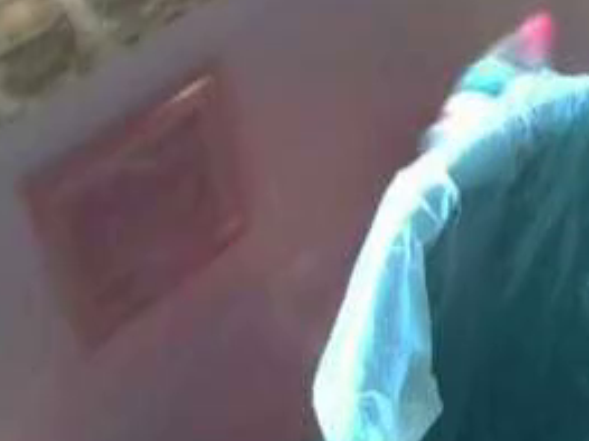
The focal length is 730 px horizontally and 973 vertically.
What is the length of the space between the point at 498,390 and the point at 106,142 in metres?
0.799

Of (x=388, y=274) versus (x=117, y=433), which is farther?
(x=117, y=433)

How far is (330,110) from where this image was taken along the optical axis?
0.936m

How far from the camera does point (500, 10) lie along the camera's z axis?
1022 millimetres

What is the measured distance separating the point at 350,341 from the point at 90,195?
764 millimetres

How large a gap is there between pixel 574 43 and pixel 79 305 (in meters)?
0.661

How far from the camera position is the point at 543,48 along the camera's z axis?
91.5cm

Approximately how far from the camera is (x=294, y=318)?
723 millimetres

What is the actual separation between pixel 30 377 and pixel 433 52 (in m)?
0.592

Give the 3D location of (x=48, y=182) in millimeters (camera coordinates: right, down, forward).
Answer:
(-314, -37, 935)

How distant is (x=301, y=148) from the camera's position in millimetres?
896

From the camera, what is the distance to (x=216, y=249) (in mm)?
804

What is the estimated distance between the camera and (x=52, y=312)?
2.575ft

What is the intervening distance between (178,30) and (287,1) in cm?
17.2

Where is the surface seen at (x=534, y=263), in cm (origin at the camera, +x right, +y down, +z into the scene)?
(7.9, 1.0, 23.8)

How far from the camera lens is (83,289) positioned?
2.627ft

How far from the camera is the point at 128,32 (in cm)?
144.3

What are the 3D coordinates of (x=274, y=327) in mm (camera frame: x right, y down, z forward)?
(-20, 80, 722)

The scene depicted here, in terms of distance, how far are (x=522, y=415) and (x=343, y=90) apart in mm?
719
